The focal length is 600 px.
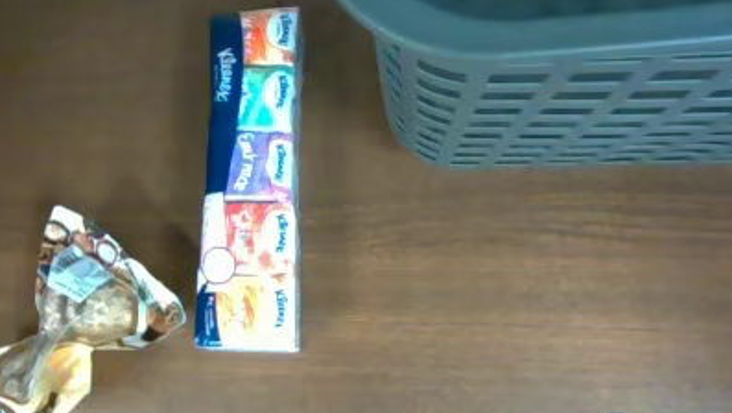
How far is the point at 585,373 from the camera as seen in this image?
1.530 ft

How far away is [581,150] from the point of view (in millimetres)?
438

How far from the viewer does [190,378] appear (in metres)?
0.464

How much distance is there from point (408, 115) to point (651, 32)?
14.4cm

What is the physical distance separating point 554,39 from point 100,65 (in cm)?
43.6

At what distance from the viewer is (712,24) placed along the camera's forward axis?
24.7 centimetres

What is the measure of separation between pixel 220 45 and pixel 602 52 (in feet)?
1.018

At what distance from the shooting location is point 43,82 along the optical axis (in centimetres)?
53.3

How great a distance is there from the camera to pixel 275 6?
1.807 ft

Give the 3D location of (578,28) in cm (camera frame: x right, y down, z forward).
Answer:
(8.1, -6.9, 24.8)

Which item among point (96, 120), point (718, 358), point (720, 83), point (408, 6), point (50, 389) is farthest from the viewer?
point (96, 120)

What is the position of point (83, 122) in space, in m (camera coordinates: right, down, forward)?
(-0.257, -0.077, 0.522)

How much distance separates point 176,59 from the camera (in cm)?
53.8

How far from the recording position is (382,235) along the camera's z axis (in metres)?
0.494

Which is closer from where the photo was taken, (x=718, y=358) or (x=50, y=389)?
(x=50, y=389)

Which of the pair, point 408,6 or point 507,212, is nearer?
point 408,6

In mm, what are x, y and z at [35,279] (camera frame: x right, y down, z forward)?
(-286, 63, 485)

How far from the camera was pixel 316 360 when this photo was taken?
1.535 ft

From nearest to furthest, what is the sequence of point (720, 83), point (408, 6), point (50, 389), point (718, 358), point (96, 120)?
point (408, 6), point (720, 83), point (50, 389), point (718, 358), point (96, 120)

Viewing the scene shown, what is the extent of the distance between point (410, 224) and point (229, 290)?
15.9 cm

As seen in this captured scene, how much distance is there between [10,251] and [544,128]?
0.442 meters

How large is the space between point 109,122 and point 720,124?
45.8 centimetres
